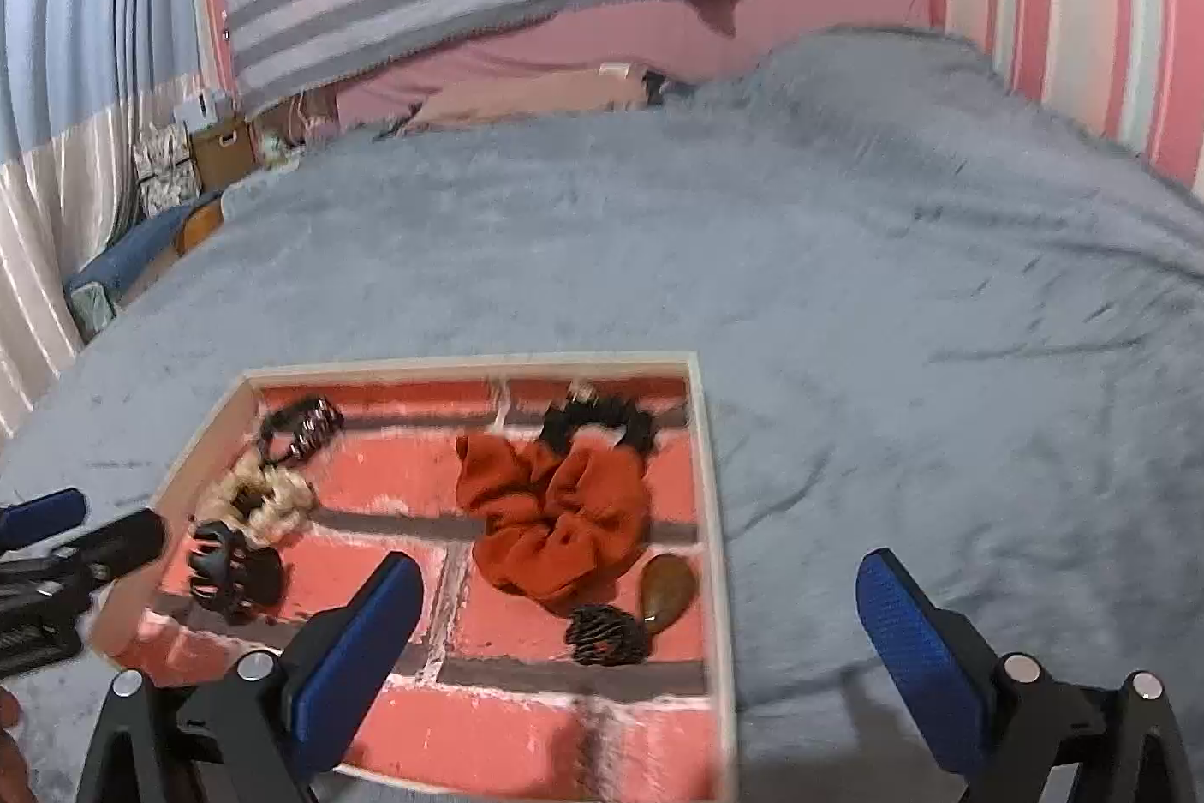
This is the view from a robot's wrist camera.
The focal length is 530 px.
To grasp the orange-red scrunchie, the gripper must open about 2.9 in.
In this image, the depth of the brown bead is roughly 8.9 in.
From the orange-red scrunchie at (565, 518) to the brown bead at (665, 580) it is 2.1 in.
